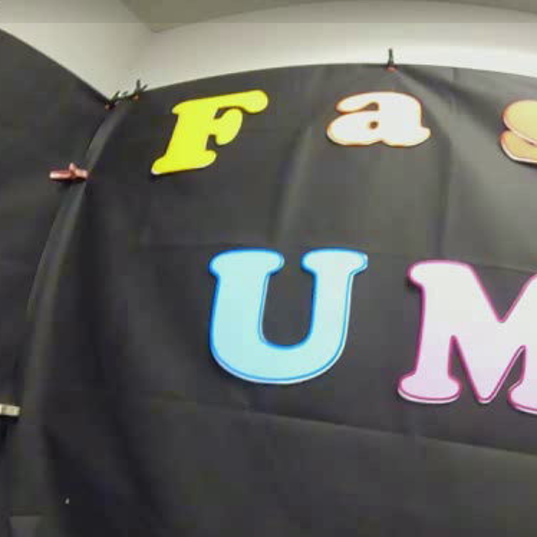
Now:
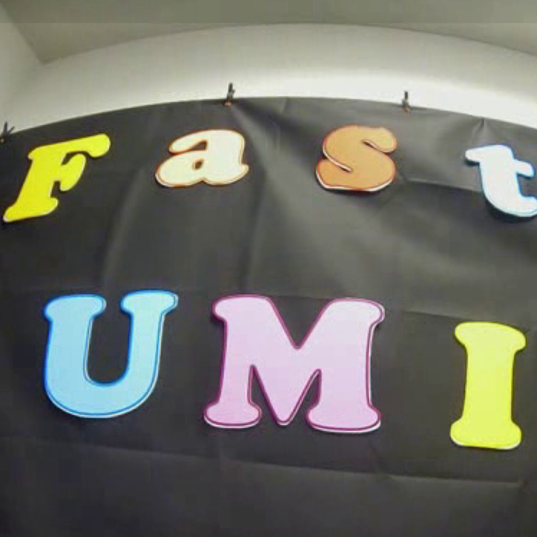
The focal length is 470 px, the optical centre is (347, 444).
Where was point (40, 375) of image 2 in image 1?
[206, 334]
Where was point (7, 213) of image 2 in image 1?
[156, 165]
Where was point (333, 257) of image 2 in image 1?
[531, 230]
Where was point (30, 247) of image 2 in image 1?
[187, 201]
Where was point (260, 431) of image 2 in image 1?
[457, 408]
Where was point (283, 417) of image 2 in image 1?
[484, 394]
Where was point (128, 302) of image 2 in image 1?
[310, 260]
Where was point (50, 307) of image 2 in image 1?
[217, 262]
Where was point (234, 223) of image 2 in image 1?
[422, 186]
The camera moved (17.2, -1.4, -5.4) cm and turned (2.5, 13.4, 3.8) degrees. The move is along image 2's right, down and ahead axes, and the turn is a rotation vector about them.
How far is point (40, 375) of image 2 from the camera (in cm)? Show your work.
Match in image 1: (206, 334)
Lens distortion: too large to triangulate
Depth by eye: about 86.4 cm
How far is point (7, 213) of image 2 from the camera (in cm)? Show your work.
Match in image 1: (156, 165)
Lens distortion: too large to triangulate
Depth by eye: about 85.2 cm
